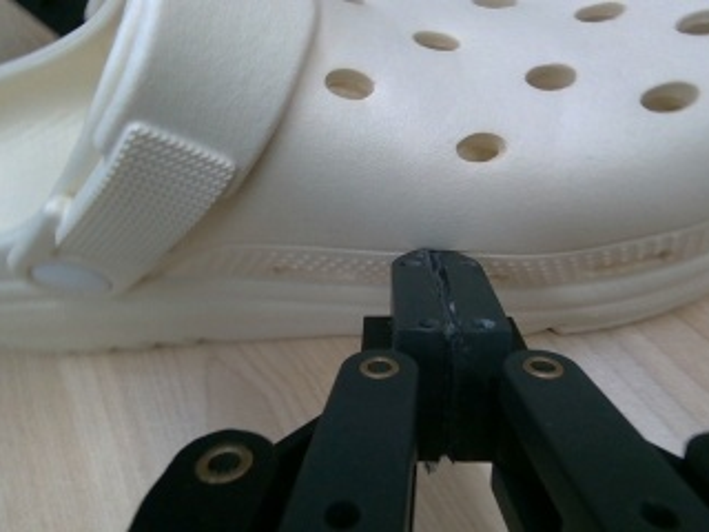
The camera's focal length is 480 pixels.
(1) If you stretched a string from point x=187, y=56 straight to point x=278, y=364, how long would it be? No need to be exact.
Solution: Roughly 9 centimeters in a straight line.
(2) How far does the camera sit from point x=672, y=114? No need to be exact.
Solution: I'd estimate 9 centimeters.
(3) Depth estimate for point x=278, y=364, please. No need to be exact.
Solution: It's about 15 centimeters away.
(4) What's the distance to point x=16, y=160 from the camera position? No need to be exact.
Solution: 16 centimeters or so.
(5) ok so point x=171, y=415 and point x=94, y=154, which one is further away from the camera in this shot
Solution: Point x=171, y=415 is deeper.
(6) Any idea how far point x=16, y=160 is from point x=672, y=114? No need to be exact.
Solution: About 18 centimeters apart.
